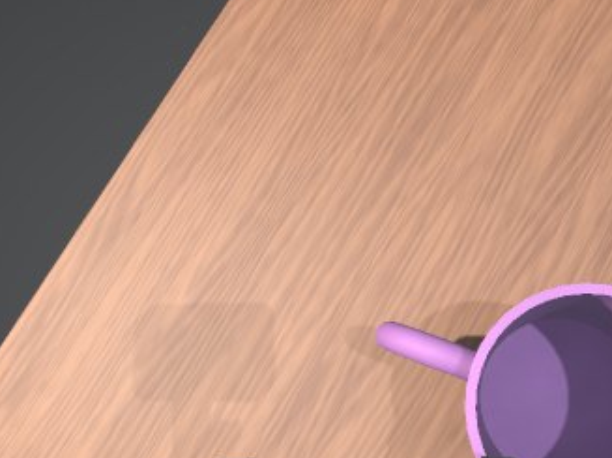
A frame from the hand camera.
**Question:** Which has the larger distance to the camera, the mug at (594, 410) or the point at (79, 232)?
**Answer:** The point at (79, 232).

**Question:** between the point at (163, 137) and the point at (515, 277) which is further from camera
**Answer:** The point at (163, 137).

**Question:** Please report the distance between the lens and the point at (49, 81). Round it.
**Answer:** 147 centimetres.

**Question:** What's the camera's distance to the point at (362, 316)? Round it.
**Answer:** 29 centimetres.

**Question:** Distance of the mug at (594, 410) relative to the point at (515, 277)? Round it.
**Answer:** 6 centimetres.

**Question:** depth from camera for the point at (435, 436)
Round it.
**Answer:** 27 centimetres.

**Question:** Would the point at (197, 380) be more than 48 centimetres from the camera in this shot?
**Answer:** No.

